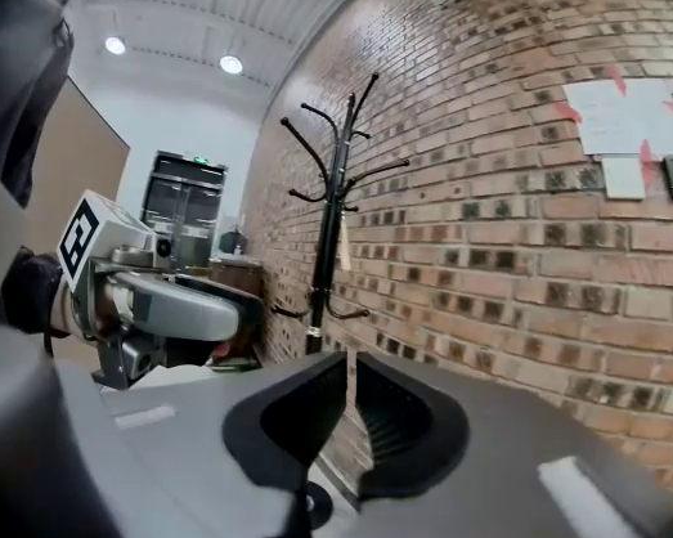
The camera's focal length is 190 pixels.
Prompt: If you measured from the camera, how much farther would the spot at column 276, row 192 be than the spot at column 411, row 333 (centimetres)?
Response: Roughly 137.3 centimetres.

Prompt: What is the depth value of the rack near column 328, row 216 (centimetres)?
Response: About 52.6 centimetres from the camera.

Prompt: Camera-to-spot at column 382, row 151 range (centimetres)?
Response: Estimated at 69.5 centimetres.

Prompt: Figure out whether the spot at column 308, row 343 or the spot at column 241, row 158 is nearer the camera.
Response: That's the spot at column 308, row 343.

